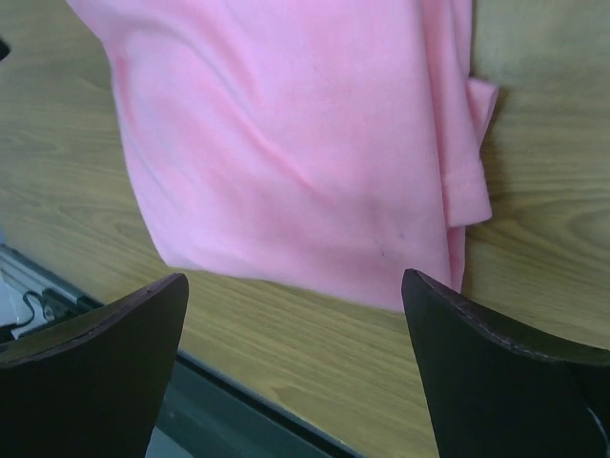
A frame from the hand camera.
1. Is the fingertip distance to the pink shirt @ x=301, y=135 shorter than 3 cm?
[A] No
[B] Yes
A
